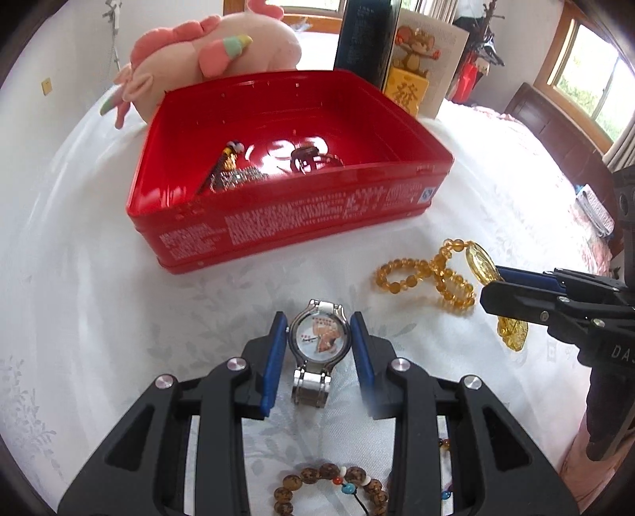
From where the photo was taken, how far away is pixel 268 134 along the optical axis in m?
0.268

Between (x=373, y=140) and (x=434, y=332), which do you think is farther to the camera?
(x=373, y=140)

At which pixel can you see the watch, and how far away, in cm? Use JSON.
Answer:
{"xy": [318, 341], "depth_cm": 11.2}

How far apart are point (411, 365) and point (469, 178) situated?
12.15 inches

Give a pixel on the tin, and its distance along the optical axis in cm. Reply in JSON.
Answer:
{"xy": [278, 222], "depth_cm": 16.1}

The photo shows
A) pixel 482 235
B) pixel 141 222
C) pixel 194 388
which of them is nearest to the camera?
pixel 194 388

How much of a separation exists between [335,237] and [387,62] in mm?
267

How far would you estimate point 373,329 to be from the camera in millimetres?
162

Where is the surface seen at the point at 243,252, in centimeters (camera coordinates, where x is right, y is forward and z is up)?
(-5.5, 17.4, 0.7)

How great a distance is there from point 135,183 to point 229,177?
102 millimetres

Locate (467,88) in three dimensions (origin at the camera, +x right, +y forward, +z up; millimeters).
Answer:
(1370, 1500, 1589)

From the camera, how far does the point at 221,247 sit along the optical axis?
0.159 m

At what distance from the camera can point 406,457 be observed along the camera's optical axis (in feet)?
0.138

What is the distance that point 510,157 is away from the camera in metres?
0.369

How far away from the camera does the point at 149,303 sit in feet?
0.492

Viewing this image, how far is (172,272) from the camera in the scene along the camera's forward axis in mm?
163

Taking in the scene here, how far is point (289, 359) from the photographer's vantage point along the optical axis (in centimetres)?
14.5

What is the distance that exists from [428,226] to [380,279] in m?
0.087

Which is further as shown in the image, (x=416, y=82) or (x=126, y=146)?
(x=416, y=82)
